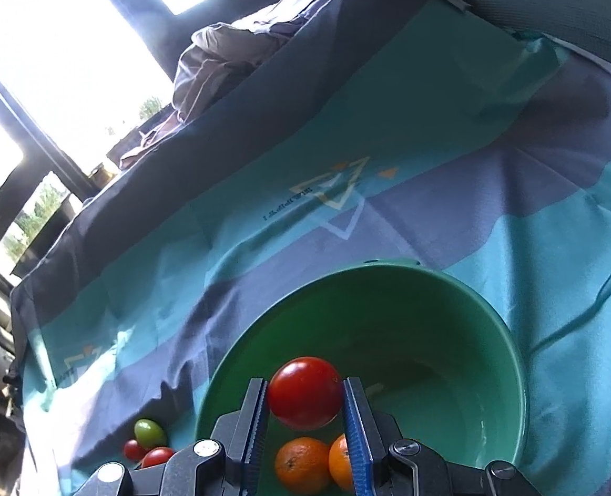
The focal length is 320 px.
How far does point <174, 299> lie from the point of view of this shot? In camera coordinates, point <174, 299> has a depth of 48.9 centimeters.
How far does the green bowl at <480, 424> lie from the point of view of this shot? In camera coordinates, the green bowl at <480, 424> has a depth of 15.6 centimeters.
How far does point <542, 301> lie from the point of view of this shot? In camera coordinates, point <542, 301> has a depth of 21.0 centimeters.
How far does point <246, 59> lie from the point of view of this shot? In camera coordinates, point <246, 59> has a depth of 50.7 centimeters.
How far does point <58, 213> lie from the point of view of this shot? In camera coordinates, point <58, 213> has a depth of 110.6 centimeters.
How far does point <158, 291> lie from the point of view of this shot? In camera coordinates, point <158, 291> has a depth of 51.8 centimeters.
